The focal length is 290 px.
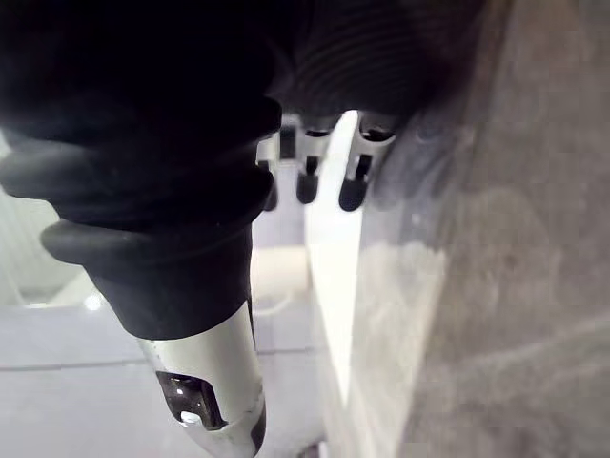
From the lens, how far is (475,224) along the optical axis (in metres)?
0.099

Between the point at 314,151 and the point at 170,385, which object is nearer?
the point at 170,385

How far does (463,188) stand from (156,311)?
9.9 centimetres

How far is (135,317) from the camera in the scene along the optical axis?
0.062m

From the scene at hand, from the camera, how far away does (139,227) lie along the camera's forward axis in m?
0.053

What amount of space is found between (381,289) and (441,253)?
0.204 feet

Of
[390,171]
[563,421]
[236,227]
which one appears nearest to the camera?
[236,227]

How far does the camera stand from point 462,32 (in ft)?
0.219

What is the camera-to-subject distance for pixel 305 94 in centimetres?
8.2

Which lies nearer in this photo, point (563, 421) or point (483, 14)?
point (483, 14)

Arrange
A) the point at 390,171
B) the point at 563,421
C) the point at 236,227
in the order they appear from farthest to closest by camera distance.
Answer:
the point at 390,171 → the point at 563,421 → the point at 236,227

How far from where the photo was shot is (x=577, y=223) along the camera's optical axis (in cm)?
7.8

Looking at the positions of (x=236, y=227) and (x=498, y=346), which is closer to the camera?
(x=236, y=227)

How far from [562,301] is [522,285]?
11 mm

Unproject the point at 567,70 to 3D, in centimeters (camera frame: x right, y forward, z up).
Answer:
(6.5, 6.8, 4.1)

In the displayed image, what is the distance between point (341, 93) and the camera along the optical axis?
82mm

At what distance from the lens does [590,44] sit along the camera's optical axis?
0.063 m

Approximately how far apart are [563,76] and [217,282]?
9.6 cm

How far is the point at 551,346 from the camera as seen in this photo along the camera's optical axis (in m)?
0.091

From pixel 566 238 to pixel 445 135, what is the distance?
0.152ft

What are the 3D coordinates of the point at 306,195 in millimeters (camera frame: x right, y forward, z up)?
(5, 181, 28)

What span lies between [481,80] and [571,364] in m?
0.089

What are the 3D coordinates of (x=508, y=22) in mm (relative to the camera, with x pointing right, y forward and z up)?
(55, 74, 57)
